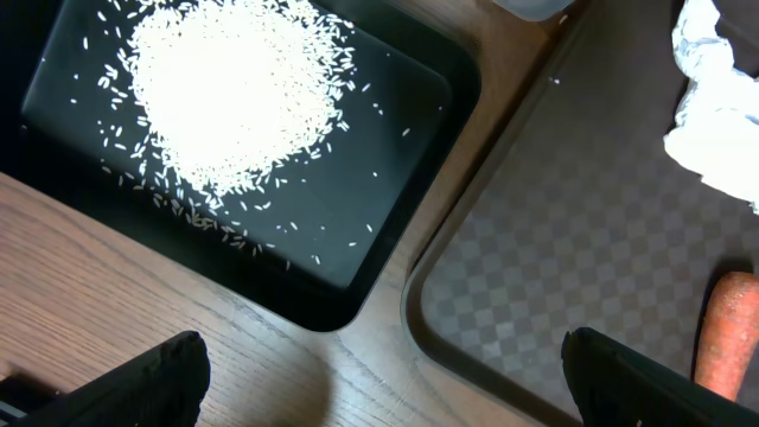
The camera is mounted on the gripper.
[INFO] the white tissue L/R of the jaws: Right.
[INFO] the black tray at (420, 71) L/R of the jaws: Right.
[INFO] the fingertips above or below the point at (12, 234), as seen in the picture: Below.
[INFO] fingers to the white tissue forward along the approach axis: 16.8 cm.
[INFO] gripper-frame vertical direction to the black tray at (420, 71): Up.
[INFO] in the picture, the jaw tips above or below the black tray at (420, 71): Below.
